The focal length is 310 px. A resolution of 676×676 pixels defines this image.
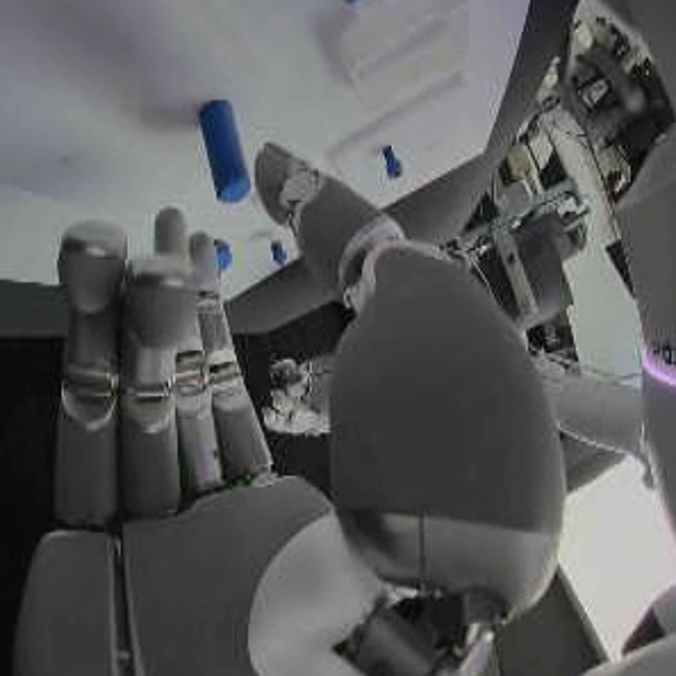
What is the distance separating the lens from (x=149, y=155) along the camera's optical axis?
126 mm

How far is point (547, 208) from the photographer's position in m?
1.230

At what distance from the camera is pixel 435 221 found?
1.740 ft

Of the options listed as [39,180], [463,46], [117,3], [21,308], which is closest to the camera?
[117,3]

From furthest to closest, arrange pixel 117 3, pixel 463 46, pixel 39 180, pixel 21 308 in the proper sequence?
pixel 21 308 → pixel 463 46 → pixel 39 180 → pixel 117 3

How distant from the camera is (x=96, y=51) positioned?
0.211 ft

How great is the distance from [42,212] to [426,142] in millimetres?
292

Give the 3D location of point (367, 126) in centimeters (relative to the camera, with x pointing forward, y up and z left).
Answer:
(19.6, 11.9, -2.5)

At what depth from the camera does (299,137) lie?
177 mm

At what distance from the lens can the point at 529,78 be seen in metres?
0.212

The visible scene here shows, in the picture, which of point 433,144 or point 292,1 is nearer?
point 292,1

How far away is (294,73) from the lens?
0.129 metres

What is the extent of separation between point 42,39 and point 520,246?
150.0cm

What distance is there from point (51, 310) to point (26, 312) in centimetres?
2.8

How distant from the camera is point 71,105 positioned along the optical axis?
0.074m

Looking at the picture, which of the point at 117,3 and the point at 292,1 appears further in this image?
the point at 292,1

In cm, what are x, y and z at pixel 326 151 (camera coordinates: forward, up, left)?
(20.6, 10.9, 0.6)

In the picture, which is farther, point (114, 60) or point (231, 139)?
point (231, 139)

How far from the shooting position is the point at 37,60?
0.050m

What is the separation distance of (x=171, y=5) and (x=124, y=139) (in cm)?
6.1

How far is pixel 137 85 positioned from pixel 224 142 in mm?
43

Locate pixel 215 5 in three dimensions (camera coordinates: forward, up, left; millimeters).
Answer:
(79, 99, 41)

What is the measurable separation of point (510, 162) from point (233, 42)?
60.19 inches
